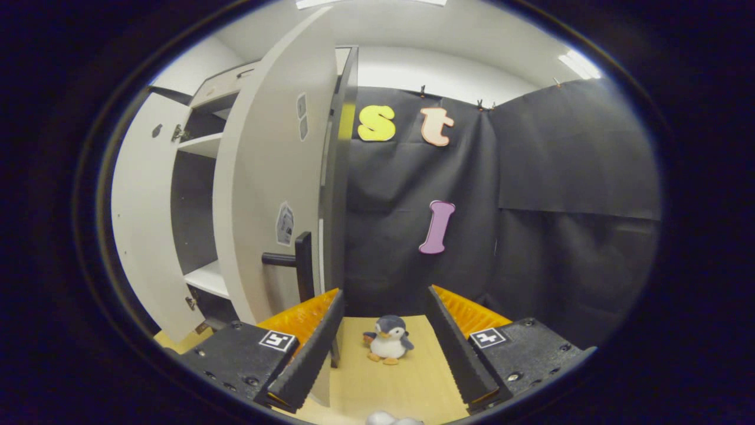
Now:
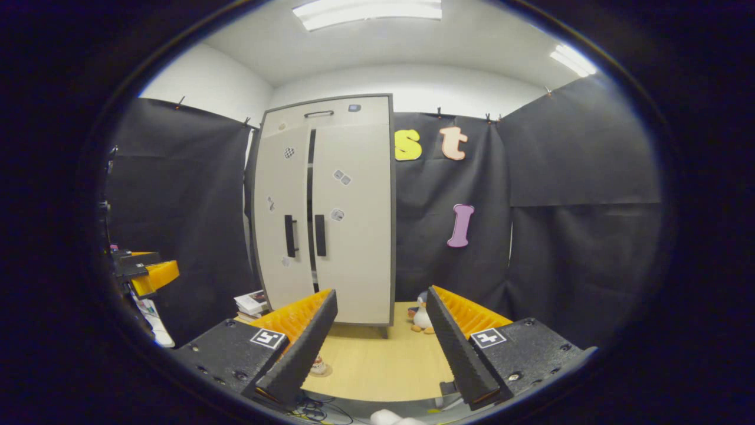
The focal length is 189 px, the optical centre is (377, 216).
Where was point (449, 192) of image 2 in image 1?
[426, 185]
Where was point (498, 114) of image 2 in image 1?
[492, 101]
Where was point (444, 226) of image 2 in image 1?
[416, 226]
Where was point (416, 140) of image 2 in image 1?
[390, 119]
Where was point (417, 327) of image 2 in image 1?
[375, 356]
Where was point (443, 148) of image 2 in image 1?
[422, 130]
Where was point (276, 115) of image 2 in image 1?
[212, 81]
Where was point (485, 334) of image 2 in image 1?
on the gripper
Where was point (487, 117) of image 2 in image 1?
[479, 103]
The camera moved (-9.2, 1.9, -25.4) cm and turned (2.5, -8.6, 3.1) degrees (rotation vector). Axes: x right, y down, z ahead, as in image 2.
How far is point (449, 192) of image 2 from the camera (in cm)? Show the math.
In image 1: (426, 185)
Lens distortion: small
Corrected for the turn = (426, 185) rotated by (-2.5, 8.6, -3.1) degrees = (456, 189)
Disparity in x = 456 - 449 = 7 px, too small to triangulate
Depth by eye ≈ 113.8 cm
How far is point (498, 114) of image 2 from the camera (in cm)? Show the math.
In image 1: (492, 101)
Lens distortion: too large to triangulate
Depth by eye ≈ 103.9 cm
